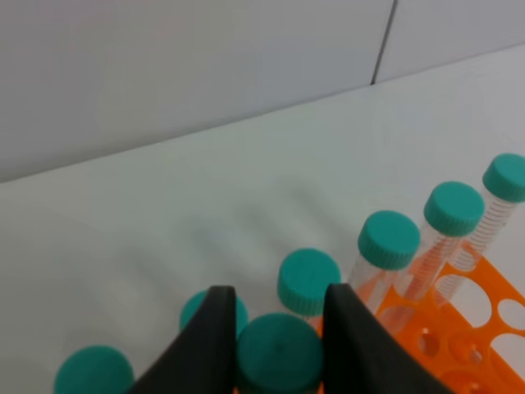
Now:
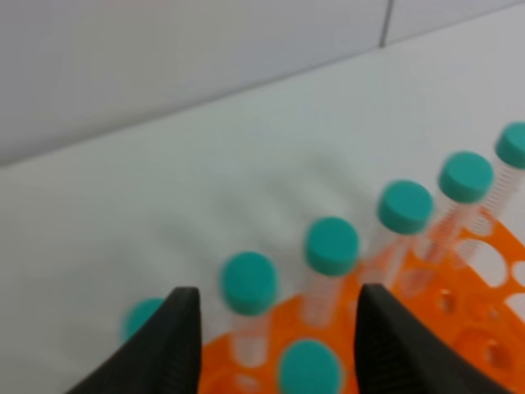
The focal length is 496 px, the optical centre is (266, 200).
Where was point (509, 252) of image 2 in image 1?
[494, 290]
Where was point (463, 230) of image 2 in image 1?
[446, 265]
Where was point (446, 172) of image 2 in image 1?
[433, 202]
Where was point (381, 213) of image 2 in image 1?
[361, 243]
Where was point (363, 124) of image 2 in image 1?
[343, 151]
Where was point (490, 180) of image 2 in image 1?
[479, 212]
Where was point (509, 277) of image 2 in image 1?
[494, 317]
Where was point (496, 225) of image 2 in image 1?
[480, 260]
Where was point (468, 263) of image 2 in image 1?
[450, 299]
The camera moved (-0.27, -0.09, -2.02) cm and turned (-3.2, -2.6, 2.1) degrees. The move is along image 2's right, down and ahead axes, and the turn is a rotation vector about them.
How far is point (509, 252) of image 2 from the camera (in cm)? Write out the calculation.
In image 1: (494, 290)
Lens distortion: small
With the camera's turn undone = (494, 290) rotated by (3.2, 2.6, -2.1) degrees = (523, 254)
Parallax in x = 523 - 509 = 14 px
Pixels from centre = 523 - 266 = 257 px
Depth = (focal length * move right - pixels from centre * move ahead) / parallax = (496 * (-0.27) - 257 * (-2.02)) / 14 = (-133.92 - (-519.14)) / 14 = 385.22 / 14 = 27.5 cm
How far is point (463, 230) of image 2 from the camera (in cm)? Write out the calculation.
In image 1: (446, 265)
Lens distortion: small
With the camera's turn undone = (446, 265) rotated by (3.2, 2.6, -2.1) degrees = (473, 231)
Parallax in x = 473 - 463 = 10 px
Pixels from centre = 473 - 266 = 207 px
Depth = (focal length * move right - pixels from centre * move ahead) / parallax = (496 * (-0.27) - 207 * (-2.02)) / 10 = (-133.92 - (-418.14)) / 10 = 284.22 / 10 = 28.4 cm
